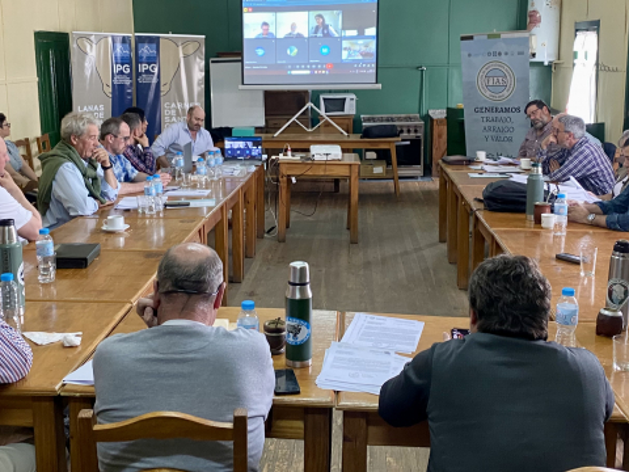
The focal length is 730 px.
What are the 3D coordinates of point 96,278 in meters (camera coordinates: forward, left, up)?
(3.03, 0.90, -0.17)

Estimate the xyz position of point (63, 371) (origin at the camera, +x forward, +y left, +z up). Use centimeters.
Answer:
(214, 73, -39)

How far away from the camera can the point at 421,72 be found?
32.3 ft

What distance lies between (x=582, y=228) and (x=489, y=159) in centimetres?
271

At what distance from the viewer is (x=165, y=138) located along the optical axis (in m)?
6.95

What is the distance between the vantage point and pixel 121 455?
5.59 ft

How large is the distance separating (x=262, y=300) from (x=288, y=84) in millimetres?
4512

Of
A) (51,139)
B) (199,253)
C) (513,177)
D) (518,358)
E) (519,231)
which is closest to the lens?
(518,358)

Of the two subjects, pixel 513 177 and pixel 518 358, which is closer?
pixel 518 358

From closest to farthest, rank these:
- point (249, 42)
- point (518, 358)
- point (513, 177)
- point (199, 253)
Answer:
point (518, 358)
point (199, 253)
point (513, 177)
point (249, 42)

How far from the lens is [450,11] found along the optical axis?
9676 millimetres

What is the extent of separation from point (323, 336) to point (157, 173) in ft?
12.2

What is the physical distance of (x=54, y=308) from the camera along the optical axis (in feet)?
8.71

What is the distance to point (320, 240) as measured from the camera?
22.1 ft

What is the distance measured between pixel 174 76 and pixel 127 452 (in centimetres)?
754

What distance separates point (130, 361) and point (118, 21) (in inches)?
331

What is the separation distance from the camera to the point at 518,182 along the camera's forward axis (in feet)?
14.7

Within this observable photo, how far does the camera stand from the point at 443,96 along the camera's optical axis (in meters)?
9.92

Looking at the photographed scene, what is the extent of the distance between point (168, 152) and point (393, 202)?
9.02 feet

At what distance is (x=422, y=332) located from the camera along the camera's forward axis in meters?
2.50

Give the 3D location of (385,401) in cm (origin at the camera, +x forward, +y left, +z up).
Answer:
(180, -17, -40)

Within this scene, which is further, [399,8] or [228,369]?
[399,8]

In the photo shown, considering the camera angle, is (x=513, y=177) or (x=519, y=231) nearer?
(x=519, y=231)
